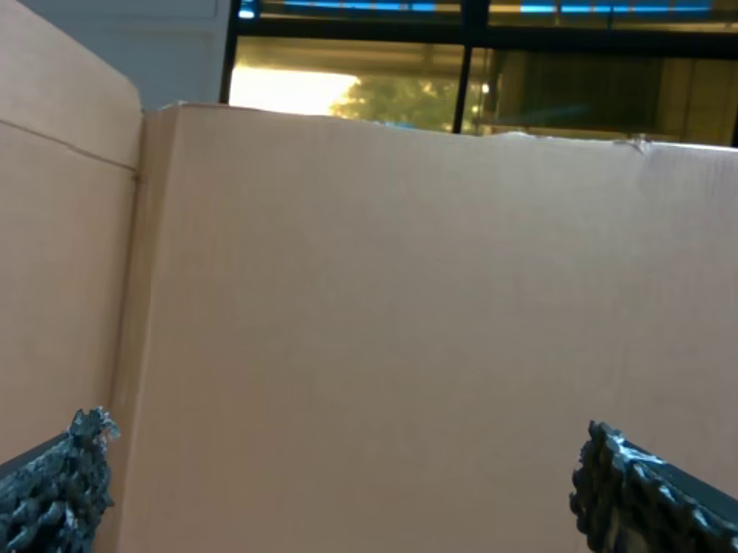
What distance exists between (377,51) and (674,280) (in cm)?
206.5

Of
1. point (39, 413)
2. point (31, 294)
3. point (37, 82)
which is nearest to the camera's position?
point (37, 82)

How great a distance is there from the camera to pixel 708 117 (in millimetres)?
2146

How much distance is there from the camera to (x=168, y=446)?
77.8 cm

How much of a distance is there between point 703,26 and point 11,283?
2.583 m

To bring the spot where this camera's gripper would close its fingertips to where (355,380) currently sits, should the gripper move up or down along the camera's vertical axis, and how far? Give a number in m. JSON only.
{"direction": "down", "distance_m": 0.115}

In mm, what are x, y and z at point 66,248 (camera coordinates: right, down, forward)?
(-419, -39, 672)

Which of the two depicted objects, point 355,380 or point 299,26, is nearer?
point 355,380

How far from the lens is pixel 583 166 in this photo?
650mm

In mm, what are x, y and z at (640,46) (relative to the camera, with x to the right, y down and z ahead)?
(1144, -971, 2142)

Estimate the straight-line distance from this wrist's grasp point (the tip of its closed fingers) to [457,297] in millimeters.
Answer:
606

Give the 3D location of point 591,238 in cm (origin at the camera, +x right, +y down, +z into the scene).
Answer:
(28.4, -4.8, 65.1)

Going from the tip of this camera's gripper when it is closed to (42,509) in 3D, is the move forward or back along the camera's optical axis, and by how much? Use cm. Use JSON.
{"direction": "back", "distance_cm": 2.0}

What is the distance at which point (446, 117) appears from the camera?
7.717 feet

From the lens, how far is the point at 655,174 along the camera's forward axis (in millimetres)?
633

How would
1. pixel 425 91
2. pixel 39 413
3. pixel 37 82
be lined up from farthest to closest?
pixel 425 91
pixel 39 413
pixel 37 82

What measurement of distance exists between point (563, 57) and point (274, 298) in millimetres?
2064

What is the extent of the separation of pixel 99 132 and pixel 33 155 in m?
0.127

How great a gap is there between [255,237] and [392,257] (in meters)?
0.209

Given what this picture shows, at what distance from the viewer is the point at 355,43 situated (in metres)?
2.381

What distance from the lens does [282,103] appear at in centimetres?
246.3

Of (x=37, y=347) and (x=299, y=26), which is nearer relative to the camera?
(x=37, y=347)

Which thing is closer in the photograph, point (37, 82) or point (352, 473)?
point (37, 82)

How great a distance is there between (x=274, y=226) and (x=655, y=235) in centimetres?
50.9

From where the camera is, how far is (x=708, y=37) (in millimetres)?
2088

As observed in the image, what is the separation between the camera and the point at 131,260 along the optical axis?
79.9 cm

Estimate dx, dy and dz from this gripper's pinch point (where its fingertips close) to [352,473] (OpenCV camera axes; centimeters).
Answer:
(-1.9, 25.2, 62.5)
